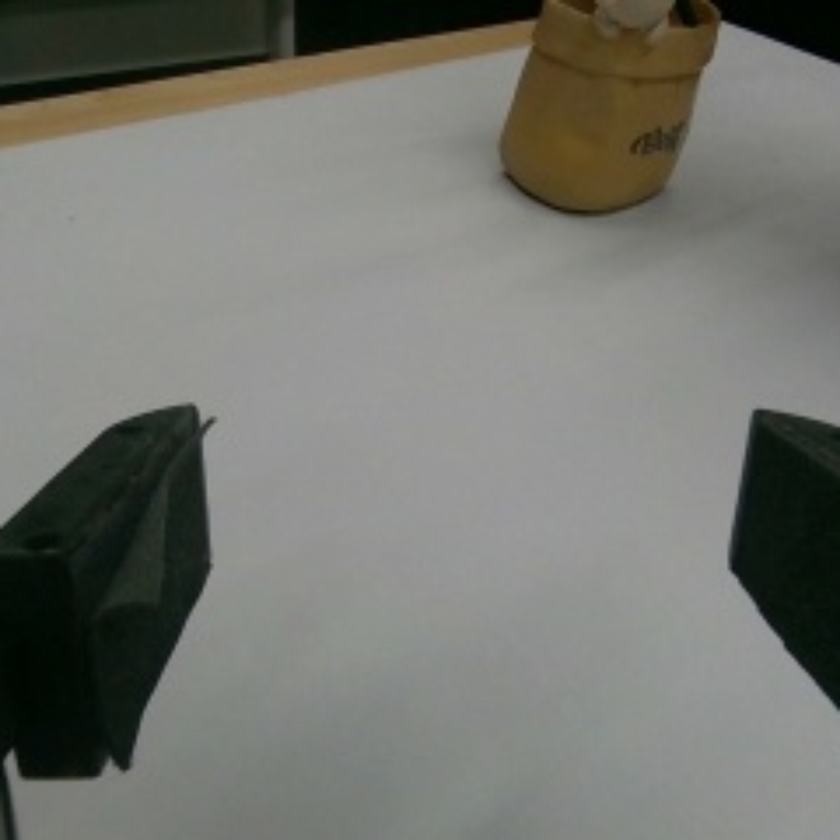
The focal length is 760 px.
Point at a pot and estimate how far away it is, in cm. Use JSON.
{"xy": [603, 106], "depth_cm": 30.9}
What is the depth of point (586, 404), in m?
0.249
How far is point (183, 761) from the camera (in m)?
0.155
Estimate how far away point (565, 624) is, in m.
0.187
